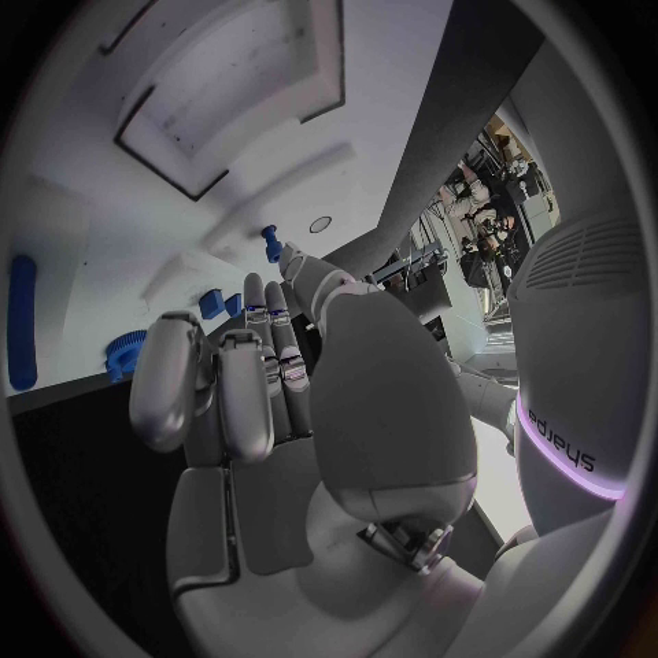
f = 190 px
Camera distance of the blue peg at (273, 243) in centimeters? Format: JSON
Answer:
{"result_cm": 12.3}
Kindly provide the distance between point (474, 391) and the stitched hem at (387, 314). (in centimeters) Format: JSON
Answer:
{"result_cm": null}
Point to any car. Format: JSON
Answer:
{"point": null}
